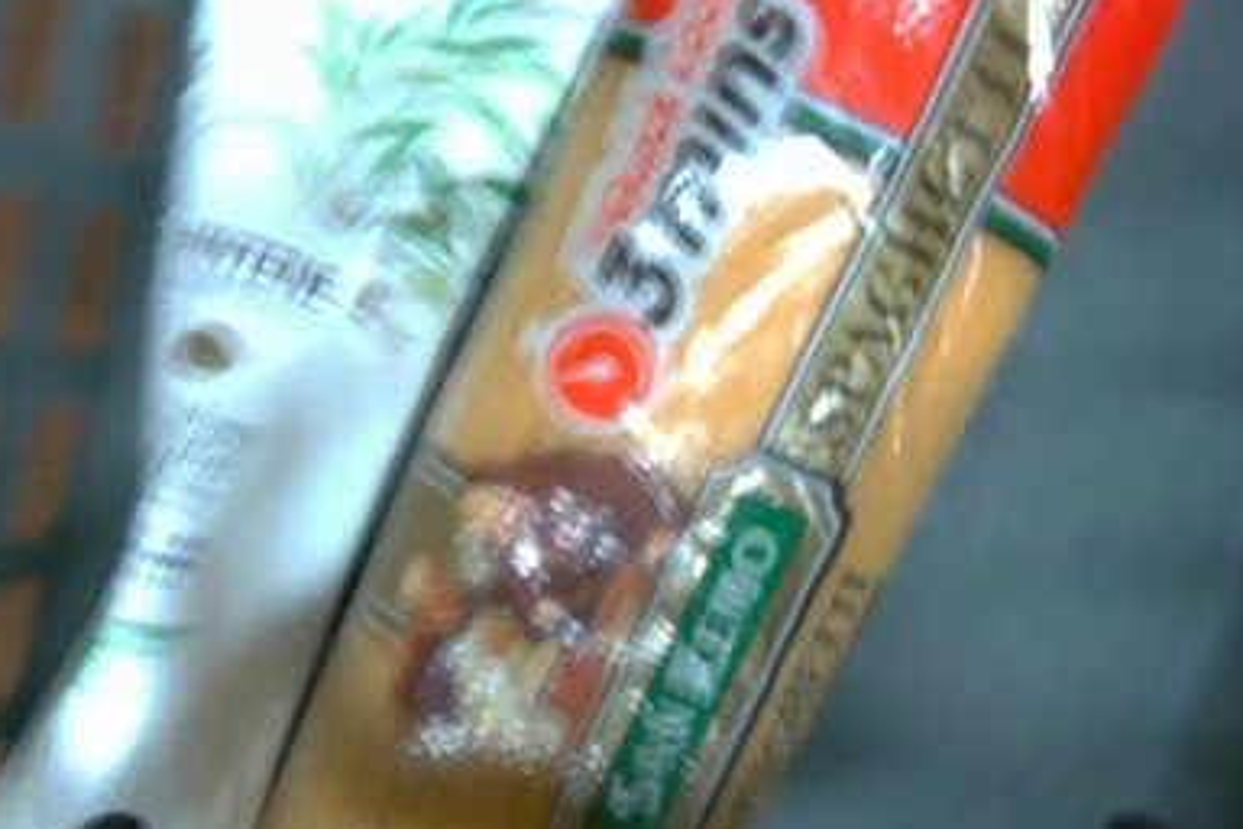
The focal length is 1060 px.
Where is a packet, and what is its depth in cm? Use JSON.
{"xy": [849, 114], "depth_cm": 16.1}
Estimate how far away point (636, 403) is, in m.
0.169
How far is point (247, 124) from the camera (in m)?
0.175
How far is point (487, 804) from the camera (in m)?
0.184
